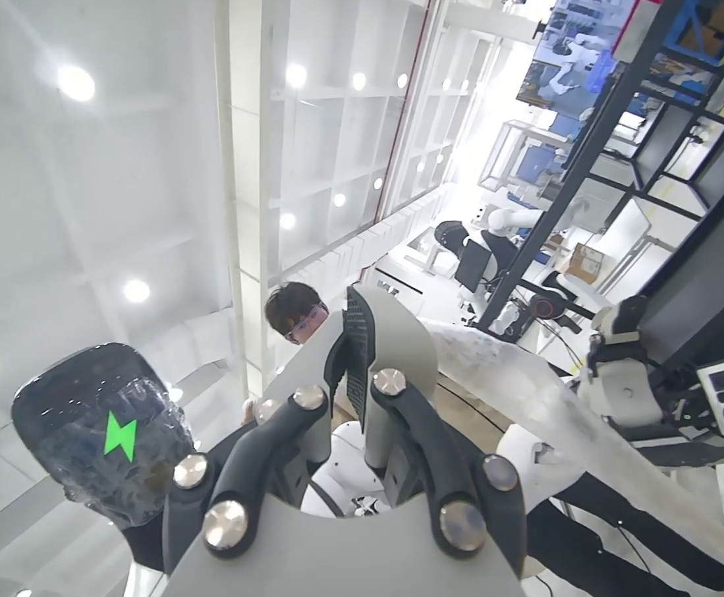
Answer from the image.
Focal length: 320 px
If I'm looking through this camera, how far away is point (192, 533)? The depth is 60 mm.
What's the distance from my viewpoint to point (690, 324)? The camera is 565 mm from point (690, 324).
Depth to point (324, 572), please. Somewhere near 52 mm.
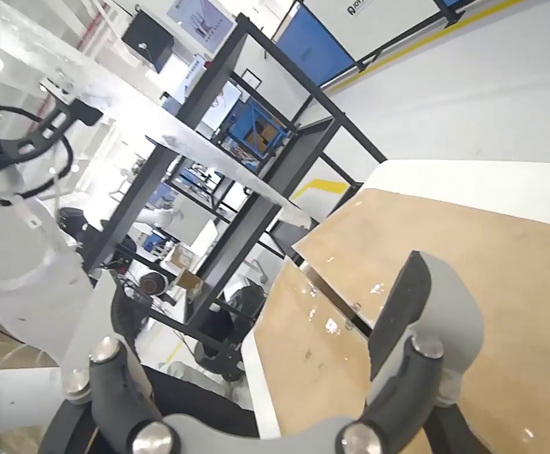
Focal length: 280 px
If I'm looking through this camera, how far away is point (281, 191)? The depth is 814 mm.
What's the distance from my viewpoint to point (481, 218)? The camera is 194 mm from point (481, 218).
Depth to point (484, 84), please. Somewhere near 1477 mm.
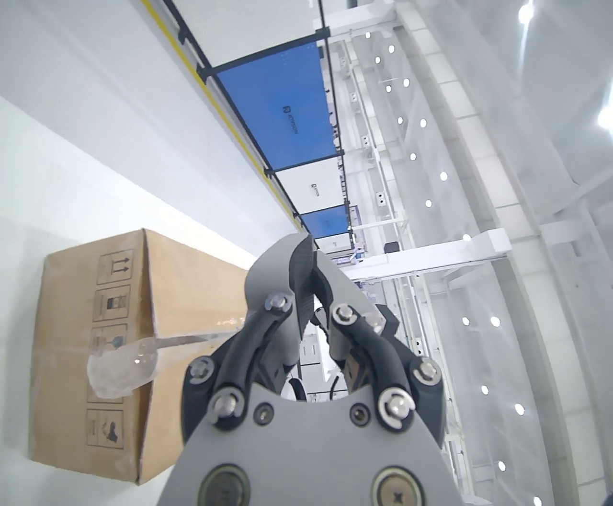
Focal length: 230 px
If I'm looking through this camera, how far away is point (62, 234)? The depth is 286 mm.
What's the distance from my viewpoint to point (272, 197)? The camera is 3330 mm from point (272, 197).
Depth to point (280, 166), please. Somewhere near 3139 mm.
